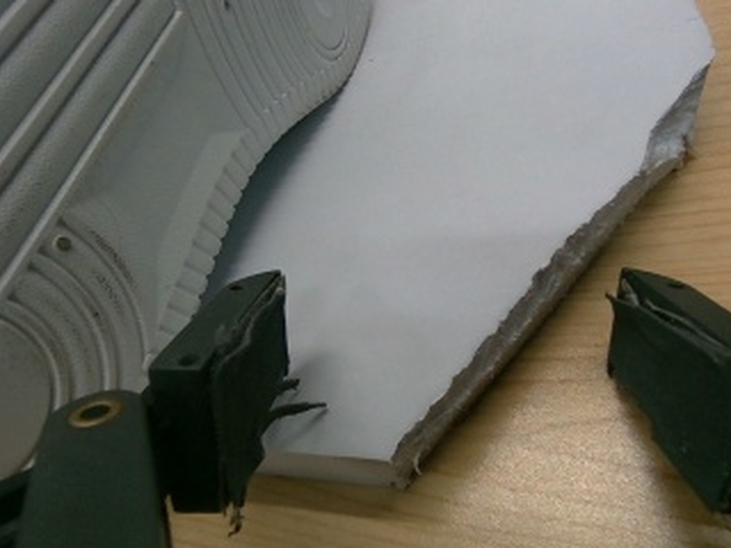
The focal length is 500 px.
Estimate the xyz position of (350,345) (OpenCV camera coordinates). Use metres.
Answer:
(-0.003, 0.016, 0.112)

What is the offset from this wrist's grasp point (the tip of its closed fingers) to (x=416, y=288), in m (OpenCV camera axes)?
(-0.006, -0.003, 0.003)

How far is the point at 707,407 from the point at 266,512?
0.10m

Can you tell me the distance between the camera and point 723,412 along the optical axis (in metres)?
0.06

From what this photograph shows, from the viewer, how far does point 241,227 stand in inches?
6.15

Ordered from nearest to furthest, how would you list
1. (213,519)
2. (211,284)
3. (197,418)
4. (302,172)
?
(197,418) → (213,519) → (211,284) → (302,172)

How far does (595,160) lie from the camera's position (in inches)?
4.56

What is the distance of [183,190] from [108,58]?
0.101 feet

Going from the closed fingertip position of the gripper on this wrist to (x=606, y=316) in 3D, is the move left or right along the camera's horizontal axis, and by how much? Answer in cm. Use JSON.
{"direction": "right", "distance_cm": 3.9}

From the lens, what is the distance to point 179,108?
12.0 centimetres

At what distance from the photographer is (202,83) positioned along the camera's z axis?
0.13 m

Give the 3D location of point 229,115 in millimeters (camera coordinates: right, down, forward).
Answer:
(-36, -42, 134)

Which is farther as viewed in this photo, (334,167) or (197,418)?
(334,167)

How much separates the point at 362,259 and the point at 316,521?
62 millimetres

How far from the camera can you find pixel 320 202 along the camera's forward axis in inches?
5.86

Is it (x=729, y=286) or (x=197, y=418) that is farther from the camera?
(x=729, y=286)

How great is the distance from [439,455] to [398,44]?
154 mm

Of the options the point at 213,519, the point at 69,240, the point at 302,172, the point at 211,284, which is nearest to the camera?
the point at 69,240

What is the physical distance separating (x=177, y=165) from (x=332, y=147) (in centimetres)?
5.8

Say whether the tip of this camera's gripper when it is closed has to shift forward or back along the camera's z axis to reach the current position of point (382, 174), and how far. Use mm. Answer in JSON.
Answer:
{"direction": "forward", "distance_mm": 34}

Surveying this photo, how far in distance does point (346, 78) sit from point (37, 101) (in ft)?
0.38

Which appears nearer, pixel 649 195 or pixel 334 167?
pixel 649 195

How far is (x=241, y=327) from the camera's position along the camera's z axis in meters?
0.08

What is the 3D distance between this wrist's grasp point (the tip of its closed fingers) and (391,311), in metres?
0.01

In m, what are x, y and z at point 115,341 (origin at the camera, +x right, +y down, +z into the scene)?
(-0.050, 0.014, 0.104)

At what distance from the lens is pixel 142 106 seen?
110mm

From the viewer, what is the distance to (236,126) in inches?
5.37
